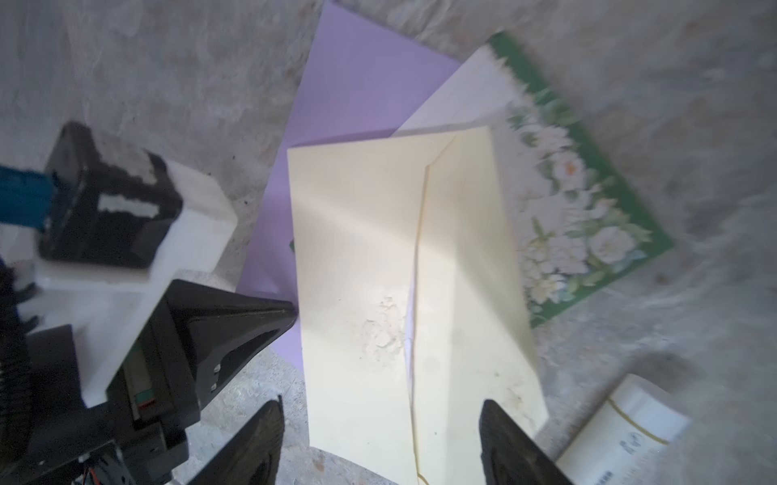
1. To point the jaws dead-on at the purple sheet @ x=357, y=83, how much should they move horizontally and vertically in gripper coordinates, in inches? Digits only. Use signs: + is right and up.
(-0.3, +4.1)
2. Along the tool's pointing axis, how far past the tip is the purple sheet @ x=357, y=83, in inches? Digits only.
5.0
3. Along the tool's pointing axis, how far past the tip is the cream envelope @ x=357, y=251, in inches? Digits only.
3.8
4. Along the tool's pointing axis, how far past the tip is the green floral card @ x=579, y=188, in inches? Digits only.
2.7
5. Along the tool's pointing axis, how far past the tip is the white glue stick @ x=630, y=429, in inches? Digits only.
1.1
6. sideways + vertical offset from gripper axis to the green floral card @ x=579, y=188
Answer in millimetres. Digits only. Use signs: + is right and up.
(+100, +58)
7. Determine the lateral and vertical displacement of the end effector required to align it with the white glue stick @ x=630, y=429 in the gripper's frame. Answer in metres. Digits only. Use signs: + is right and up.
(+0.138, -0.052)
